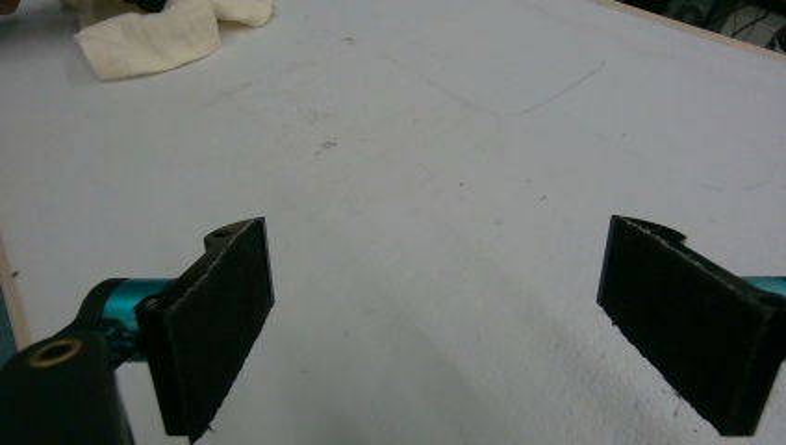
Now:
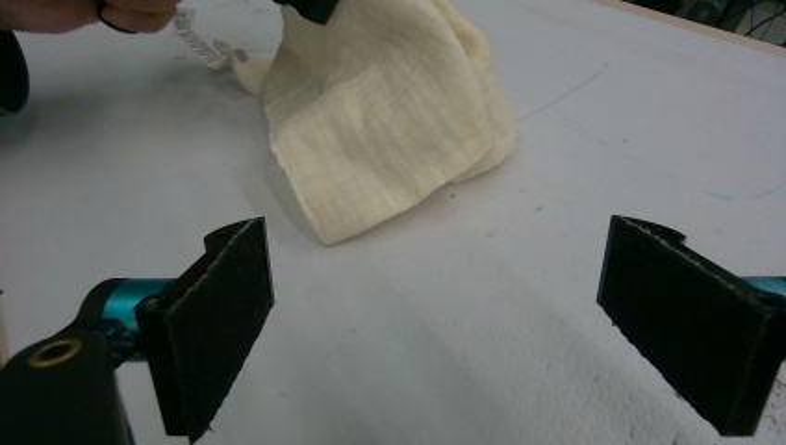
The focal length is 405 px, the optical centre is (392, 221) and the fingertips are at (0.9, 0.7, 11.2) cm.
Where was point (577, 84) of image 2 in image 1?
[576, 80]
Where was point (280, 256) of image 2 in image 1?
[282, 250]
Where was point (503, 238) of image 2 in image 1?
[509, 225]
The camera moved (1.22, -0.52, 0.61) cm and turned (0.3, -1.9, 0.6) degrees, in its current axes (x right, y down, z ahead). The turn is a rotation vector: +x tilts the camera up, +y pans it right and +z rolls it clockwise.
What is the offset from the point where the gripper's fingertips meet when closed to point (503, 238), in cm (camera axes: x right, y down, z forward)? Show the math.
In image 1: (509, 225)
Lens distortion: small
With the camera's turn undone = (509, 225) rotated by (-0.3, 1.9, -0.6) degrees = (524, 226)
Parallax in x = 524 - 503 = 21 px
Pixels from centre = 524 - 392 = 132 px
Depth = (focal length * move right - pixels from centre * move ahead) / parallax = (405 * 1.22 - 132 * 0.61) / 21 = (494.1 - 80.52) / 21 = 413.58 / 21 = 19.7 cm
Right of the camera = (x - centre x) * depth / focal length = (503 - 392) * 19.7 / 405 = 5.4 cm
Down from the camera = (y - centre y) * depth / focal length = (238 - 221) * 19.7 / 405 = 0.8 cm
Offset = (right, down, depth) - fingertips = (5.4, 0.8, 19.7) - (0.9, 0.7, 11.2) = (4.5, 0.1, 8.5) cm
Between the fingers? no
